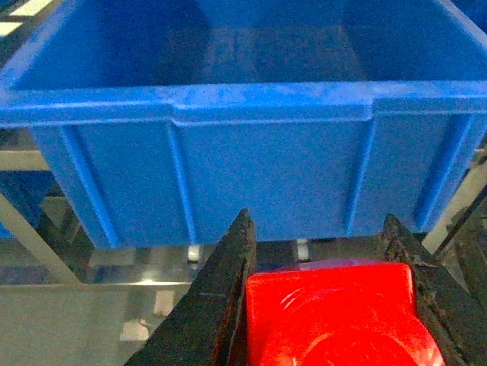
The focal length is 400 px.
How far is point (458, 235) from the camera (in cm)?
75.6
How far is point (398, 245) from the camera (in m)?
0.080
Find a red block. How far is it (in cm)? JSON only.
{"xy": [328, 313], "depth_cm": 6.8}
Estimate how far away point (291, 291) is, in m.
0.074
